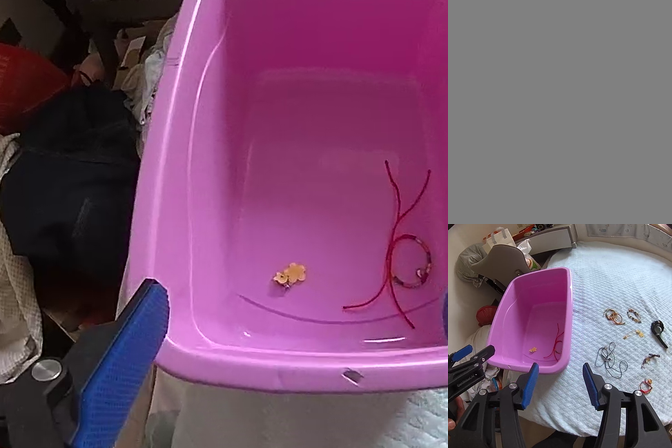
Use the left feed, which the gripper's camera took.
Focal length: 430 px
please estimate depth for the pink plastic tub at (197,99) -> 29.3 centimeters
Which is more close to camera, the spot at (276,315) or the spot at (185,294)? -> the spot at (185,294)
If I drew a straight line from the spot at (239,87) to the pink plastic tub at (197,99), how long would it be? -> 13.8 centimeters
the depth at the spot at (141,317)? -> 10.9 centimeters
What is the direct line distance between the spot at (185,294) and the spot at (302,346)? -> 15.5 centimeters
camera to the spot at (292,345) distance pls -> 36.9 centimeters
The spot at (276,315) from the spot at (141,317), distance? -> 28.8 centimeters
